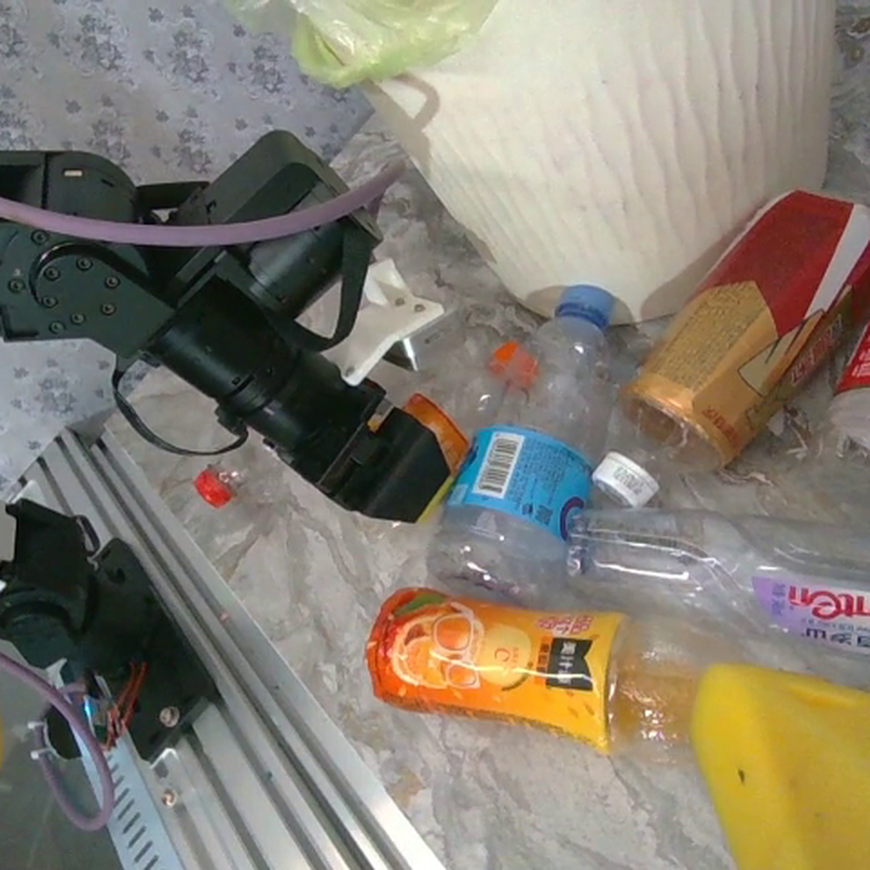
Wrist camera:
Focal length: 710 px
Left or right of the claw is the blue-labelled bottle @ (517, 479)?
Right
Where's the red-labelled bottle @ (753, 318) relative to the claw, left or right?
Right
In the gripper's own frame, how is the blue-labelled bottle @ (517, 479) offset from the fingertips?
Right by 9.2 centimetres, down by 10.3 centimetres and forward by 25.0 centimetres
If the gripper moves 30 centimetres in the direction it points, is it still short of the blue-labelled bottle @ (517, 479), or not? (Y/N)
N
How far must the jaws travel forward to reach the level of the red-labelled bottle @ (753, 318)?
26.3 centimetres
